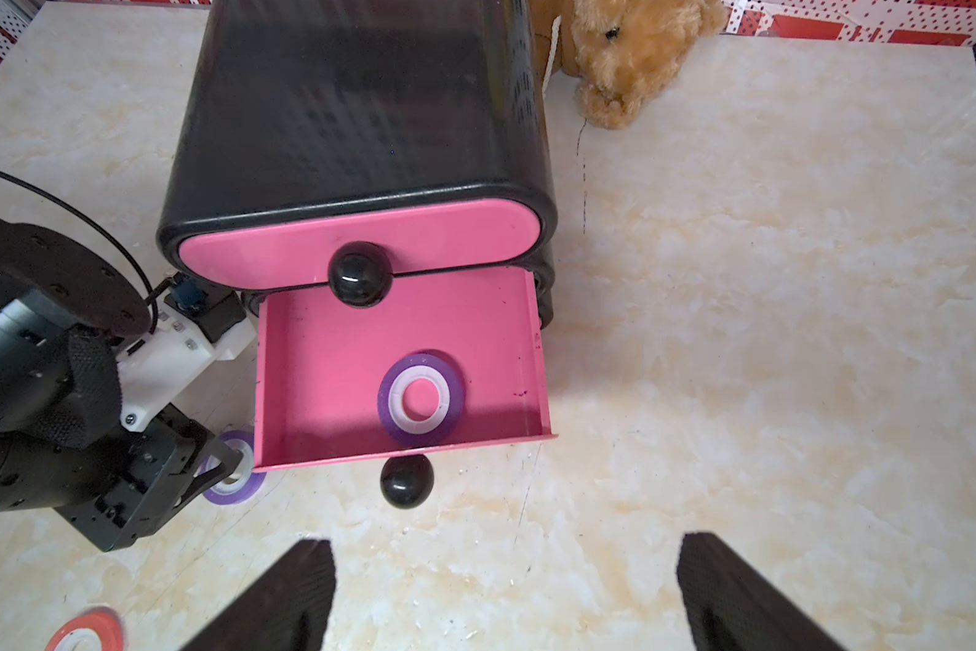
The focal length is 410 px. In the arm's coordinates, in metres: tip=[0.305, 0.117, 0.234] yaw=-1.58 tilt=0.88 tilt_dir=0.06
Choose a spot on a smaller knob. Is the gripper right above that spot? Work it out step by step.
Smaller knob: at (359, 266)
Spot straight below the gripper: (528, 542)
Offset right in the image: about -0.072 m
Offset up in the image: about 0.112 m
Image right, in the arm's axes = (cos(yaw), sin(yaw)) = (cos(-1.58), sin(-1.58)) = (-0.009, -1.000)
Image up, in the arm's axes = (-sin(yaw), cos(yaw)) = (1.000, -0.009)
Move = offset right * image right + offset up * image up = -0.072 * (-0.009, -1.000) + 0.112 * (1.000, -0.009) = (0.113, 0.071) m
Goal = tip + move = (0.305, 0.117) + (0.113, 0.071) = (0.418, 0.188) m
Length of the move = sqrt(0.113^2 + 0.071^2) = 0.133 m
Lined up (within 0.02 m)? 0.133 >= 0.02, so no
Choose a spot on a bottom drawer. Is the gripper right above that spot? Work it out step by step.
Bottom drawer: at (461, 317)
Spot straight below the gripper: (528, 542)
Offset right in the image: about -0.039 m
Offset up in the image: about 0.129 m
Image right, in the arm's axes = (cos(yaw), sin(yaw)) = (cos(-1.58), sin(-1.58)) = (-0.009, -1.000)
Image up, in the arm's axes = (-sin(yaw), cos(yaw)) = (1.000, -0.009)
Move = offset right * image right + offset up * image up = -0.039 * (-0.009, -1.000) + 0.129 * (1.000, -0.009) = (0.129, 0.038) m
Goal = tip + move = (0.305, 0.117) + (0.129, 0.038) = (0.434, 0.155) m
Length of the move = sqrt(0.129^2 + 0.038^2) = 0.134 m
Lined up (within 0.02 m)? 0.134 >= 0.02, so no
